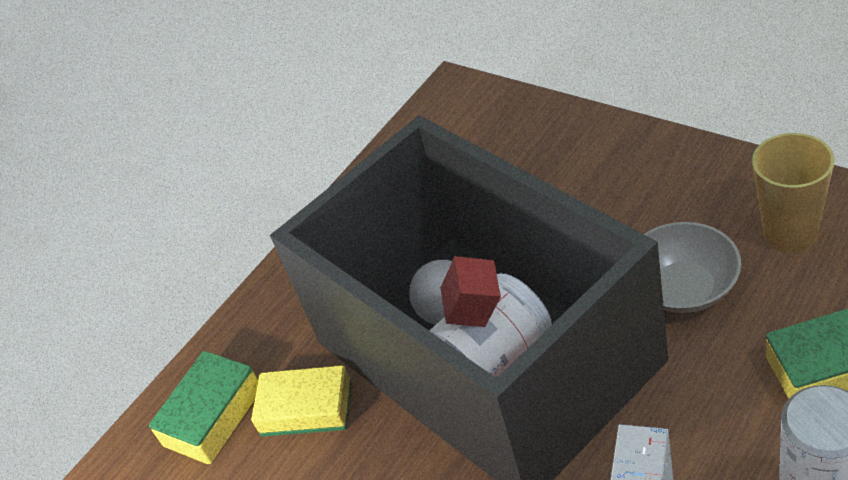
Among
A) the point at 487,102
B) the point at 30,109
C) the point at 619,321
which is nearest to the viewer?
the point at 619,321

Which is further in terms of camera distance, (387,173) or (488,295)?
(387,173)

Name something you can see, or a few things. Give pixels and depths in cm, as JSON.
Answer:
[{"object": "cup", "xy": [792, 204], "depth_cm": 106.2}]

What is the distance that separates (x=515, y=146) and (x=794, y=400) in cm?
53.5

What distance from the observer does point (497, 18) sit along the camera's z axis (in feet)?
8.655

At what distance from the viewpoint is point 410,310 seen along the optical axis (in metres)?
1.175

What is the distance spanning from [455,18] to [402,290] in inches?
62.65

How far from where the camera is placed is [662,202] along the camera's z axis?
1.207m

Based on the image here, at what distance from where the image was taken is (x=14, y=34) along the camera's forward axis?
3057mm

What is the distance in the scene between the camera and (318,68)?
2655mm

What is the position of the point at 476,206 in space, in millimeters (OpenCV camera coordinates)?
(53, -34, 1132)

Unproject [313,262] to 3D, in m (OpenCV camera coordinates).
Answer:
(-0.101, 0.021, 1.017)

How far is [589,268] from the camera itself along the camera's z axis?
103.8cm

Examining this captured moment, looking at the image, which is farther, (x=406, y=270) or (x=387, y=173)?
(x=406, y=270)

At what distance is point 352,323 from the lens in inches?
40.85

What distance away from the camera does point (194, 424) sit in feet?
3.570

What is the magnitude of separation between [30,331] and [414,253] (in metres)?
1.333

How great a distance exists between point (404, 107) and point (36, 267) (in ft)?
4.226
